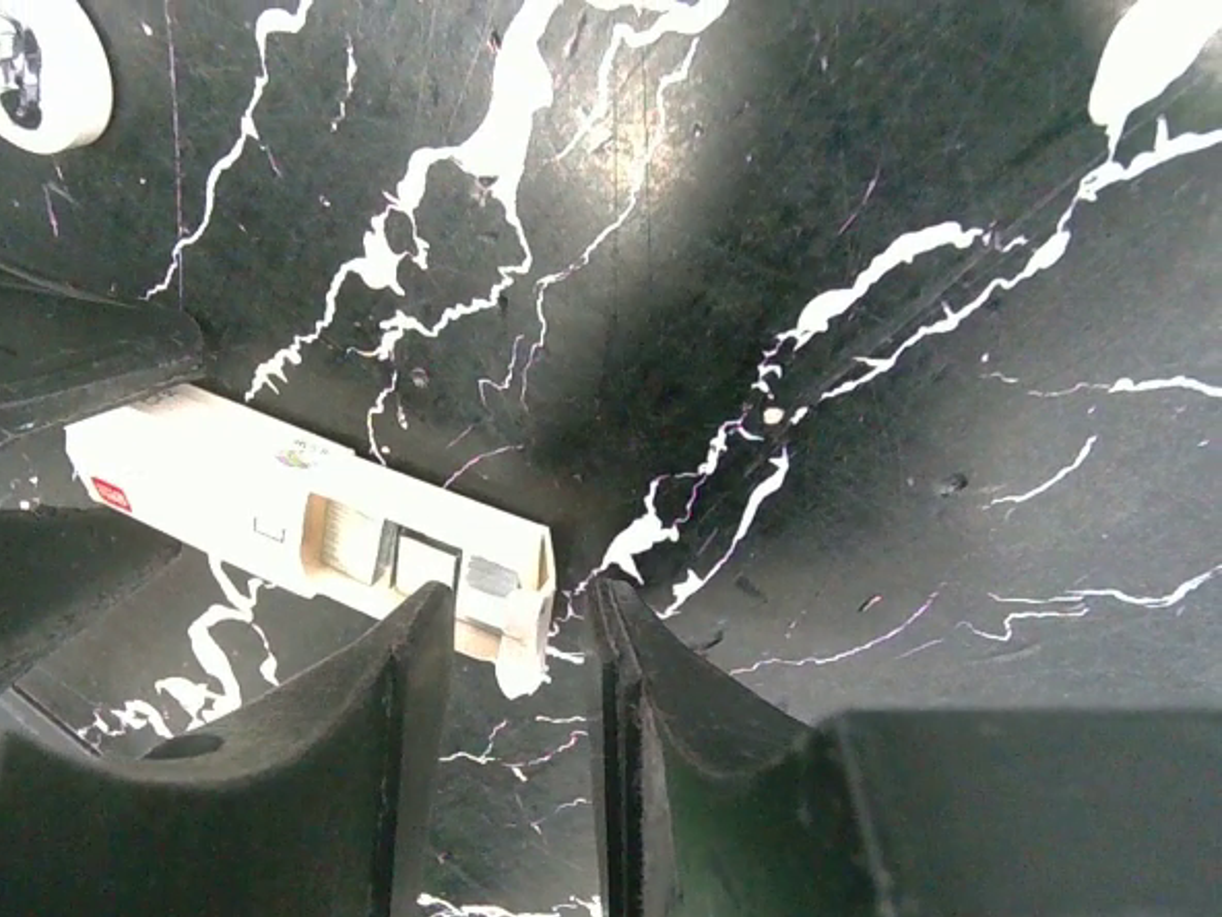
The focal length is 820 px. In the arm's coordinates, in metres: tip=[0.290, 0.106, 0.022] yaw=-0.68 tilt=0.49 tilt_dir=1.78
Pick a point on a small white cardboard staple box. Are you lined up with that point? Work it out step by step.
Small white cardboard staple box: at (261, 494)
Where the gripper would land: (526, 583)
Gap right in the picture ≈ -0.050 m
Gap up in the picture ≈ 0.012 m
Picture right, in the arm's axes = (cos(yaw), sin(yaw)) = (cos(-0.68), sin(-0.68)) = (0.778, -0.629)
Picture up, in the arm's axes = (-sin(yaw), cos(yaw)) = (0.629, 0.778)
Move = gap right * picture right + gap up * picture up = -0.050 * (0.778, -0.629) + 0.012 * (0.629, 0.778) = (-0.031, 0.041) m
Goal = tip + move = (0.290, 0.106) + (-0.031, 0.041) = (0.259, 0.147) m
Length of the move = sqrt((-0.031)^2 + 0.041^2) = 0.051 m
Lined up (within 0.02 m)? 0.051 >= 0.02, so no
